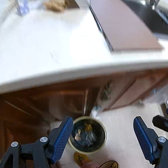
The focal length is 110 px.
From this vantage point, how far off is the round yellow-rimmed trash bin near (87, 135)? A rough figure will do. 90 cm
From this vantage point, how far off is the surface at (106, 10)? A rough figure will do. 37 cm
From this vantage point, how far off is the surface at (66, 60)? A rough figure will do. 26 cm
From this vantage point, how far off is the surface at (121, 116)? A rough figure will do. 105 cm
From this vantage point, how far off is the surface at (27, 41)? A rough figure will do. 29 cm
From this vantage point, how far off is the surface at (122, 29)? A rough figure will do. 31 cm
How far back from the lens is the surface at (151, 63)? A rough figure will do. 29 cm
What's the camera's distance to the surface at (60, 42)? A rough figure will do. 28 cm
